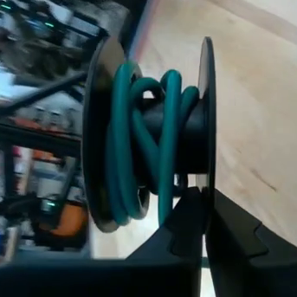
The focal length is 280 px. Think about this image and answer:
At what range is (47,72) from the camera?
2386 millimetres

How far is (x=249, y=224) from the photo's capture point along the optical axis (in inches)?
2.71

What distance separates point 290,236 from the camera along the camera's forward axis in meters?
0.15

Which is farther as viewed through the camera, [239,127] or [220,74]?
[220,74]

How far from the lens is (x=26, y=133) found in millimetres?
633

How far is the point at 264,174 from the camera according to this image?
0.606 ft

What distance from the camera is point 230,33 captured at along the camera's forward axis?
0.865ft

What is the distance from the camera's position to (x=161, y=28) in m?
0.45

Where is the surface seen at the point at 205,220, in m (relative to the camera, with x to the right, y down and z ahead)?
(0.018, 0.022, 0.084)

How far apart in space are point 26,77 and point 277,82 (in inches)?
97.82

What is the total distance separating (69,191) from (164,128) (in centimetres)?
74.0

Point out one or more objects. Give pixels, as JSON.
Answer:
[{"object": "cord", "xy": [149, 132]}]

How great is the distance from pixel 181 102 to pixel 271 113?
0.12 metres

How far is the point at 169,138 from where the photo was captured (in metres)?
0.09

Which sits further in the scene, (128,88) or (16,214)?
(16,214)

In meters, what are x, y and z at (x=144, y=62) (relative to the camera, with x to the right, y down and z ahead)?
(-0.006, -0.150, 0.491)

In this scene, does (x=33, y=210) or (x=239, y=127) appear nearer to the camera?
(x=239, y=127)

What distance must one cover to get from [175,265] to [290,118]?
0.17 meters
